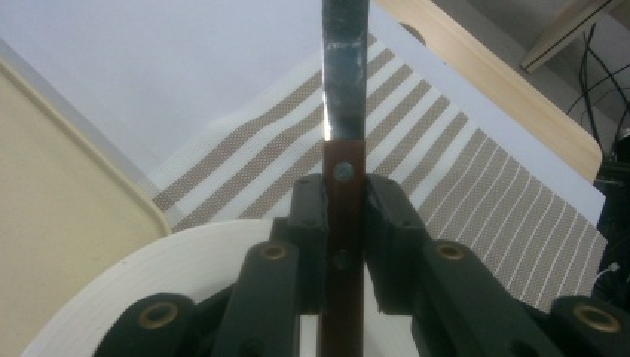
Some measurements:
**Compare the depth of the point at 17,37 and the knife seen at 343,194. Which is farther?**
the point at 17,37

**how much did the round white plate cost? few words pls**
Can't tell from the photo

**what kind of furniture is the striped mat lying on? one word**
Table

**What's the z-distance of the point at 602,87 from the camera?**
158.1 centimeters

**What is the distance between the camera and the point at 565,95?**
151.7 centimeters

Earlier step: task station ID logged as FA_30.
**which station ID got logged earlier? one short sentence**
The logged station ID was FA_30.

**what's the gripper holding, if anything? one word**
Utensil

